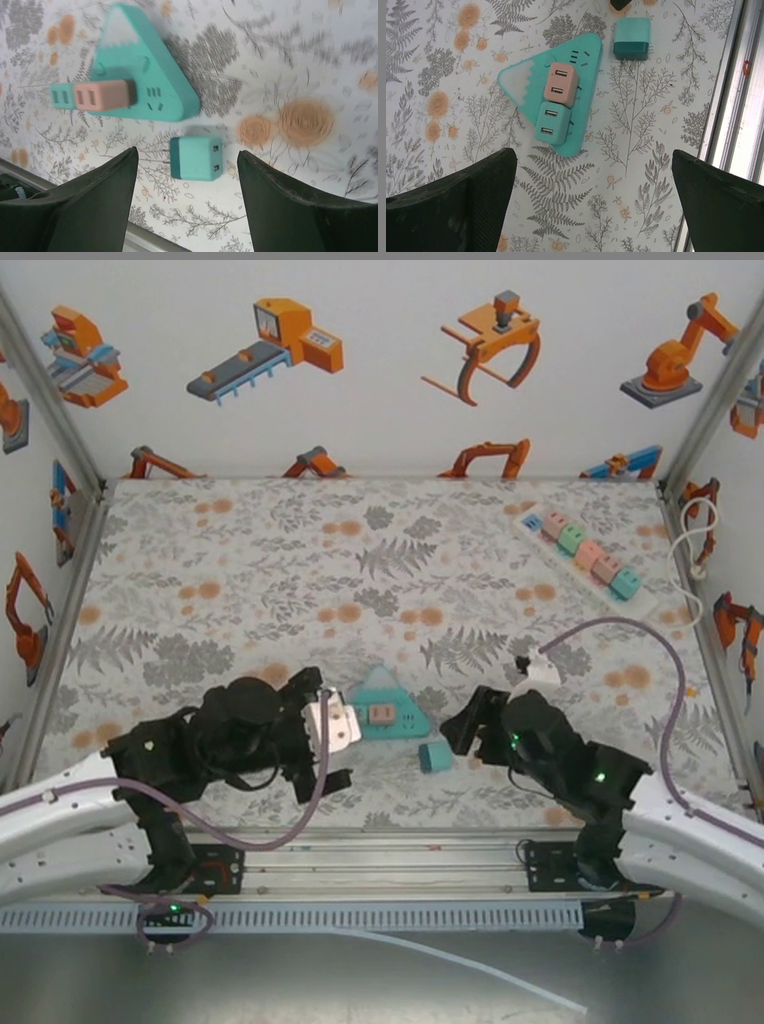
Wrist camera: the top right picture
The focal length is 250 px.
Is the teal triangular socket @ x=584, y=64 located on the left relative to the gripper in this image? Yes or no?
yes
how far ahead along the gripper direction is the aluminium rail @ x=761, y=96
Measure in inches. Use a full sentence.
Looking down the gripper's axis, the fingertips are behind the aluminium rail @ x=761, y=96 by 4.8 in.
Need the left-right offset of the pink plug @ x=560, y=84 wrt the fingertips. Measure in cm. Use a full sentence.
Laterally, the pink plug @ x=560, y=84 lies away from the gripper tips by 3.3 cm left.
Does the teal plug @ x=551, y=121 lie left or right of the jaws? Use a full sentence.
To center on the teal plug @ x=551, y=121, the arm must translate left.
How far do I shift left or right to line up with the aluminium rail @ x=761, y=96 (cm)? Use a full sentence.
The left/right displacement of the aluminium rail @ x=761, y=96 relative to the tool tip is 18.6 cm right.
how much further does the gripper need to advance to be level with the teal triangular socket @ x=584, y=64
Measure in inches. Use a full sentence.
The axial distance from the jaws to the teal triangular socket @ x=584, y=64 is 6.5 in.
